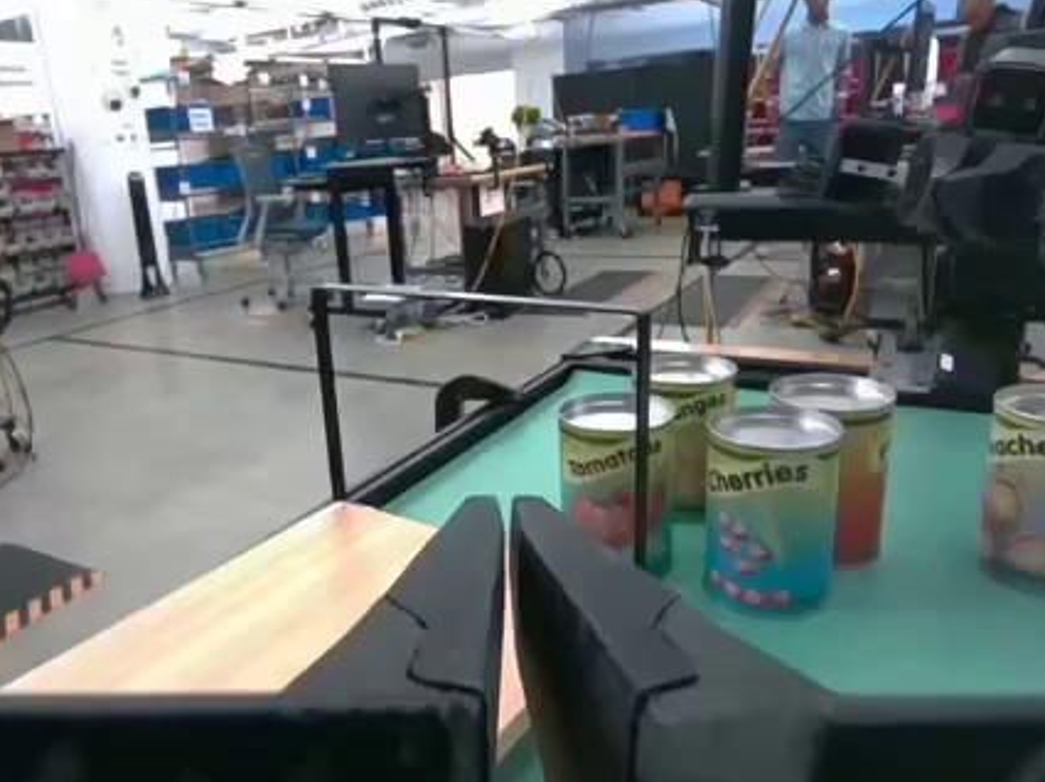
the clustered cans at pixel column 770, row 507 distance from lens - 395mm
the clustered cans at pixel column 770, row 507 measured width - 65mm
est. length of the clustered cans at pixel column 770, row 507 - 111mm
